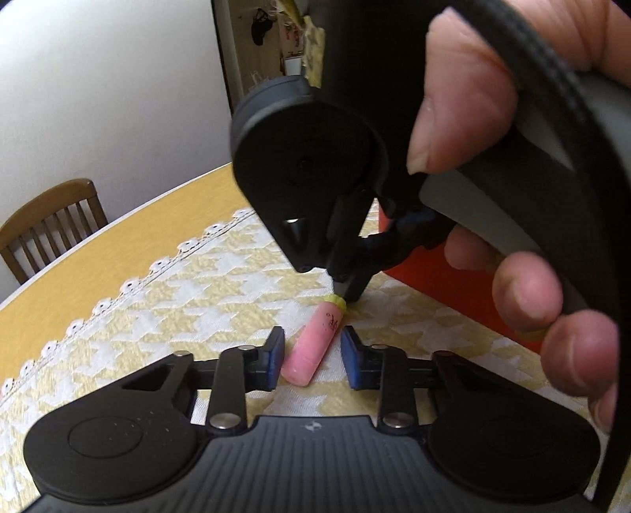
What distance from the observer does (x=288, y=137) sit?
7.5 cm

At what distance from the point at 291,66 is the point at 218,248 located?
2458 millimetres

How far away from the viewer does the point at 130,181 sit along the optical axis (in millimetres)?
904

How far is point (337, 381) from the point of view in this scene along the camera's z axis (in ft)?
0.493

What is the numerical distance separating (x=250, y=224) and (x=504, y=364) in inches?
9.93

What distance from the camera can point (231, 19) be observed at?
2.090 metres

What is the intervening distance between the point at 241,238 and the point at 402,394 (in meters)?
0.230

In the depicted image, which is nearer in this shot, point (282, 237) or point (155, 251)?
point (282, 237)

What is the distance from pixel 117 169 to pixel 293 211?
106.3 cm

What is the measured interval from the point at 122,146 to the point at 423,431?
113.5 centimetres

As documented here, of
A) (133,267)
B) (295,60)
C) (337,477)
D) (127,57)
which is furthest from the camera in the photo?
(295,60)

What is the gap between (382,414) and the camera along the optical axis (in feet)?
0.204

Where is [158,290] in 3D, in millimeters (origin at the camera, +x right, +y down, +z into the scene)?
(-130, 23, 225)

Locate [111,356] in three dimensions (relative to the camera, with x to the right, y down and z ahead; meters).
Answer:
(-0.147, 0.069, 0.171)

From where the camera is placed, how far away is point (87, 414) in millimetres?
49

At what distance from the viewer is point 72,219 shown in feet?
2.282

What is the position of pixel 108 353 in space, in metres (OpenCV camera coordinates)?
(-0.153, 0.067, 0.175)

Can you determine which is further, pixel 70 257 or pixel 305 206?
pixel 70 257

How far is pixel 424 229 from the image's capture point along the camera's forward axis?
0.123 meters

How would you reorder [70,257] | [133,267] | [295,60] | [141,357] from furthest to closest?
[295,60]
[70,257]
[133,267]
[141,357]

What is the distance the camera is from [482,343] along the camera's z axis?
15.3 centimetres

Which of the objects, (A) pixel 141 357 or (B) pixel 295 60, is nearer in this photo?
(A) pixel 141 357

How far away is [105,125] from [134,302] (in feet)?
3.031
